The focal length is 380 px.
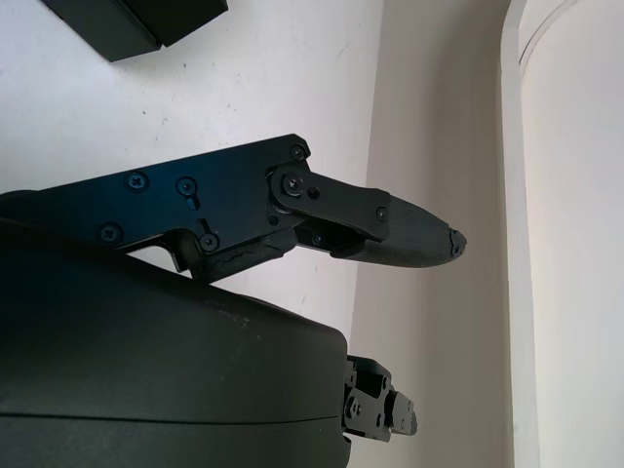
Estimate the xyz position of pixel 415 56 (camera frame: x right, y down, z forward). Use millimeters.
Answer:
(202, -378, 805)

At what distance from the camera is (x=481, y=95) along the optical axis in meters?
0.766

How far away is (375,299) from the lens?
0.674m

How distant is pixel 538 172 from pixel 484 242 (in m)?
0.189

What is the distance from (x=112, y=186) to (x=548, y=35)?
38.42 inches

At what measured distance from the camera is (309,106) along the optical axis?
471 mm

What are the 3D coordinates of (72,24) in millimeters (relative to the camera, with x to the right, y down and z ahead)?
(-118, -100, 181)

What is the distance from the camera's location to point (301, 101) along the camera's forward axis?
0.452 metres

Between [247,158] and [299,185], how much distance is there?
13 millimetres

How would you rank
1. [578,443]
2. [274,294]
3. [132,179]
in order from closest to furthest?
[132,179]
[274,294]
[578,443]

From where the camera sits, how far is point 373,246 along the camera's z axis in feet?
0.321

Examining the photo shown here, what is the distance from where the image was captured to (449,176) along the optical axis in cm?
73.4

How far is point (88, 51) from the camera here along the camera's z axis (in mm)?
199

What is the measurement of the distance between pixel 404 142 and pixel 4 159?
687mm

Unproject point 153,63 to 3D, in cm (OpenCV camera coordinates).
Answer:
(-10.6, -10.9, 24.2)

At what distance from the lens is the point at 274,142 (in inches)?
3.43

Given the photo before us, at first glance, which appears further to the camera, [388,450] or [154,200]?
[388,450]

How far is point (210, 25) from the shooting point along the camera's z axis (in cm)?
29.1

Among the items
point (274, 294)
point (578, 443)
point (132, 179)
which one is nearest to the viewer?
point (132, 179)

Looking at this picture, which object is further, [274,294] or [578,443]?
[578,443]

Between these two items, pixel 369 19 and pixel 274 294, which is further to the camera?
pixel 369 19

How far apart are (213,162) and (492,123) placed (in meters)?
0.771

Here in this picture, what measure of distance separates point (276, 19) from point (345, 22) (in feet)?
0.791
